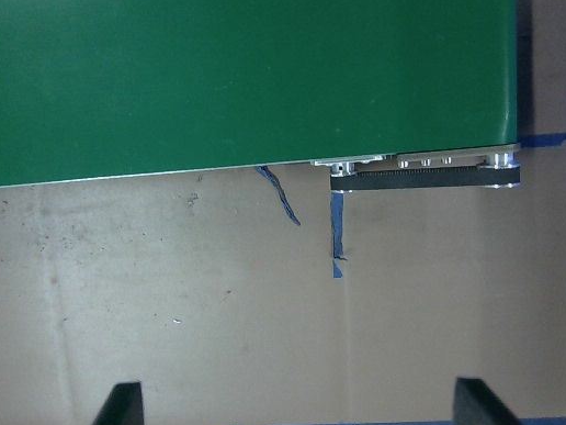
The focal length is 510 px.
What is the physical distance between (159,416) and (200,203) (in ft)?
0.650

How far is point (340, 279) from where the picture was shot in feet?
1.402

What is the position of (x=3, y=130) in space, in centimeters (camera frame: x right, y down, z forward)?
(-19.1, -5.6, 33.9)

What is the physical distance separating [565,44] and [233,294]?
32.3cm

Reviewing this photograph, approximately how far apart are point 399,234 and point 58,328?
304 mm

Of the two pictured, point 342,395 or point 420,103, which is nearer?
point 420,103

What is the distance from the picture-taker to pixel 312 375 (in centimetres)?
44.4

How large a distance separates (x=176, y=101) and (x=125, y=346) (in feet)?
0.752

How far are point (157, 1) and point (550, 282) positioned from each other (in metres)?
0.368

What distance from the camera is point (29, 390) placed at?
452 mm

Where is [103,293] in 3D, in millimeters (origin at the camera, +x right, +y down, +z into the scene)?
(-155, 70, 434)

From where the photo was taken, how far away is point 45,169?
343mm

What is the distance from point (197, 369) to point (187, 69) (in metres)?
0.258

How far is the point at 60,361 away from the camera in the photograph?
446 millimetres

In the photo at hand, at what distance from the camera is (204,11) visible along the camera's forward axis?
1.065 feet

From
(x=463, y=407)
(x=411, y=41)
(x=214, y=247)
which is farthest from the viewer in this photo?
(x=214, y=247)

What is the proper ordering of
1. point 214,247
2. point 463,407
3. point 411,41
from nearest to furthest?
point 463,407
point 411,41
point 214,247

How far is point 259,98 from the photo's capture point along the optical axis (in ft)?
1.091

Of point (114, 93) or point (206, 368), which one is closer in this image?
point (114, 93)

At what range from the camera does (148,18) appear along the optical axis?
12.83 inches

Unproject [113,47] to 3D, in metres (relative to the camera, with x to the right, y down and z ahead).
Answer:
(-0.111, -0.108, 0.329)

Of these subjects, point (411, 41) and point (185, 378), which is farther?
point (185, 378)

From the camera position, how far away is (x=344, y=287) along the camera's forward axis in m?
0.429
